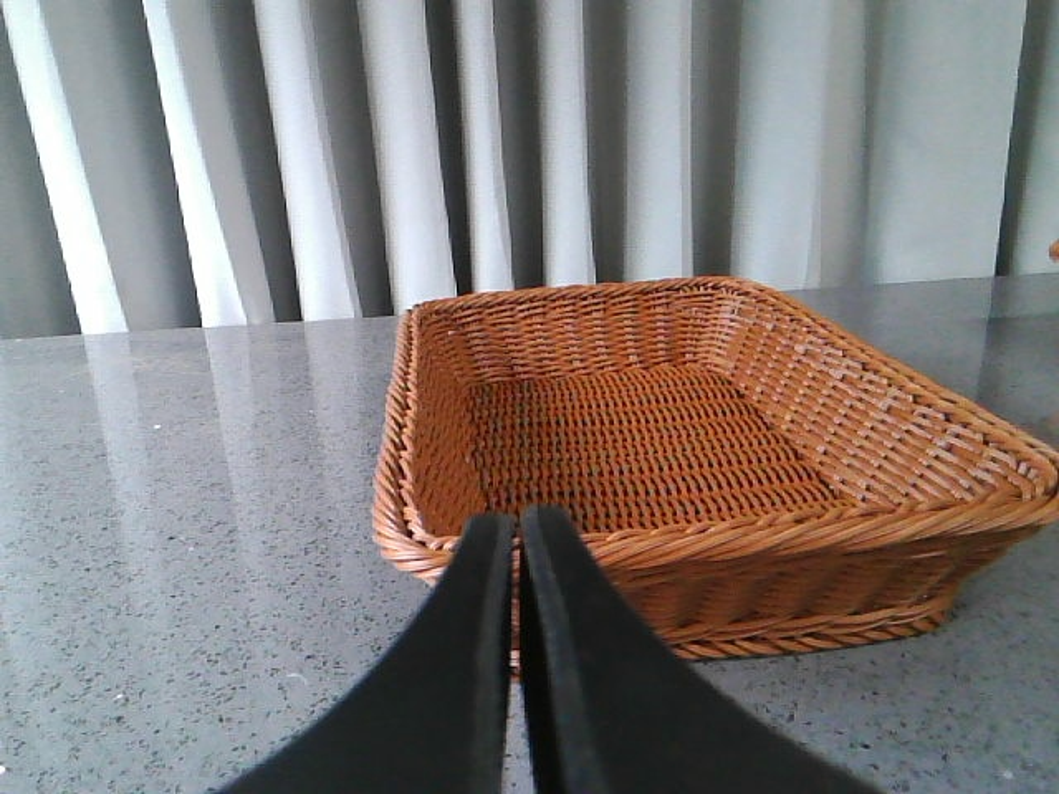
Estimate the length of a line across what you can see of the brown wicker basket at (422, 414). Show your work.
Actual size ≈ 26.5 cm
Edges: (392, 371), (1000, 555)
Size in the image = √((1000 − 392)² + (555 − 371)²) = 635 px
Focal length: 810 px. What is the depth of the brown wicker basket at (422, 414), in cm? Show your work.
Depth = focal length × actual size ÷ size in the image = 810 × 26.5 ÷ 635 = 33.8 cm
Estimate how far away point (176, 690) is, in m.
0.289
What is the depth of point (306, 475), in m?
0.445
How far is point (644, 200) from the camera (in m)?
0.745
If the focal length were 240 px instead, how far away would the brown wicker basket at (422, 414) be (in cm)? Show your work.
Depth = focal length × actual size ÷ size in the image = 240 × 26.5 ÷ 635 = 10.0 cm
